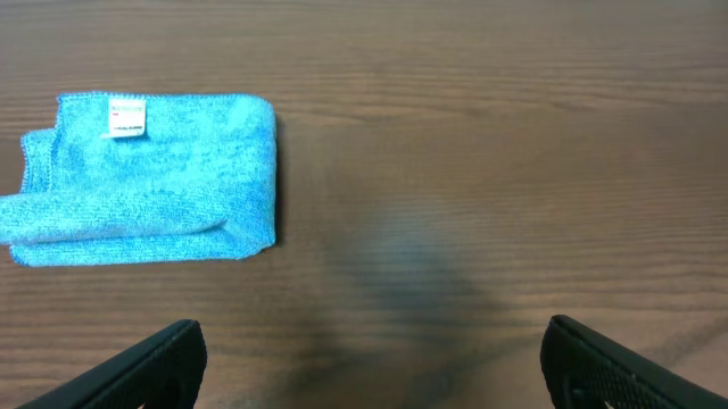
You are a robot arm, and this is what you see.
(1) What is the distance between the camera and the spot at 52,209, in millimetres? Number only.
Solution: 197
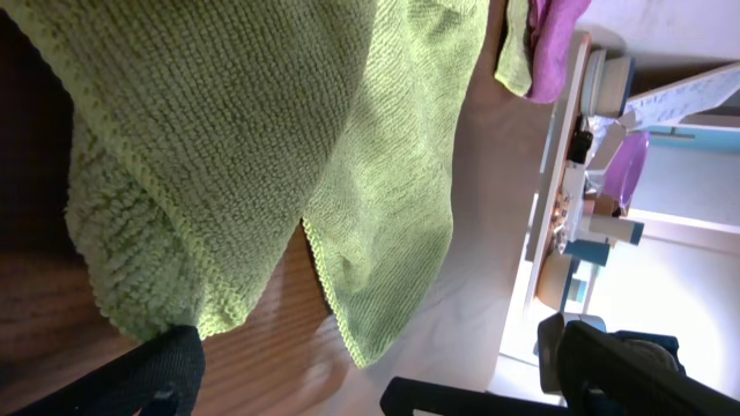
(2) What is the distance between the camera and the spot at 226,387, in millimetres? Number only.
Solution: 139
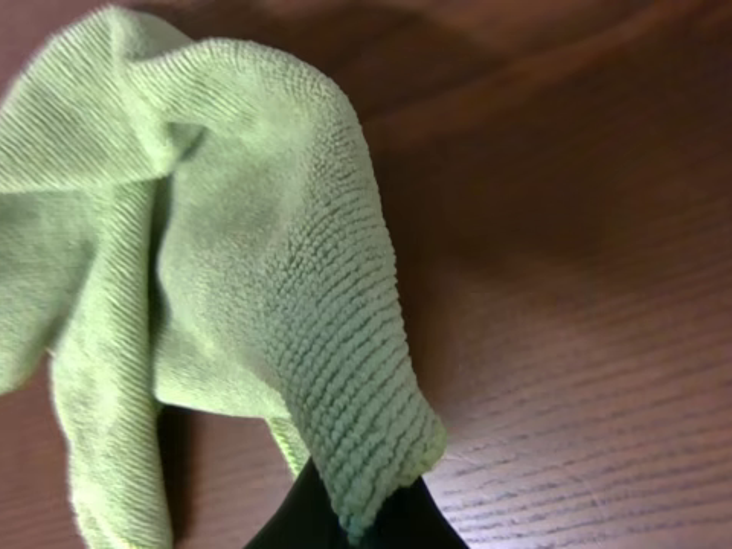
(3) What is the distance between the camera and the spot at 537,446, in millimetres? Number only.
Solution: 162
